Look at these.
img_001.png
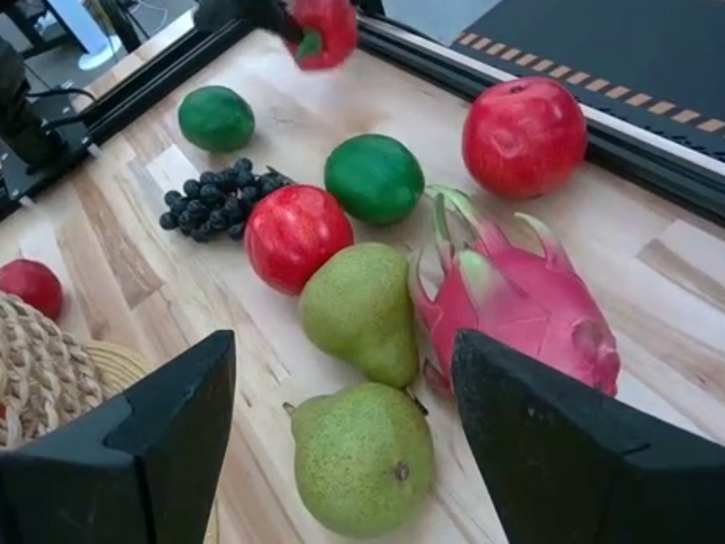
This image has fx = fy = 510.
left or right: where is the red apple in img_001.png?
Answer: Right
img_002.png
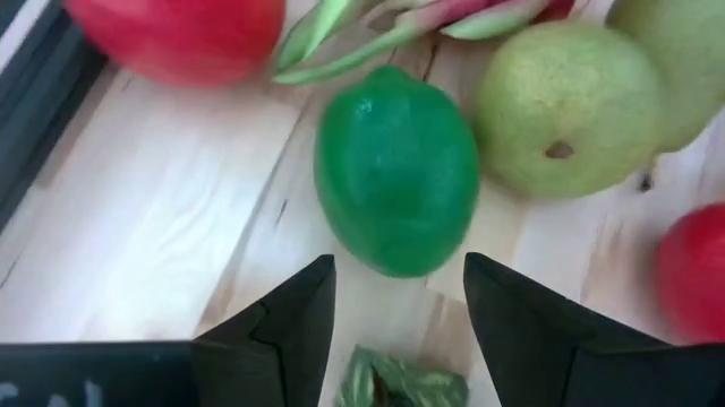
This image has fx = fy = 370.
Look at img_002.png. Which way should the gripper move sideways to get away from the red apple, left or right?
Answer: Right
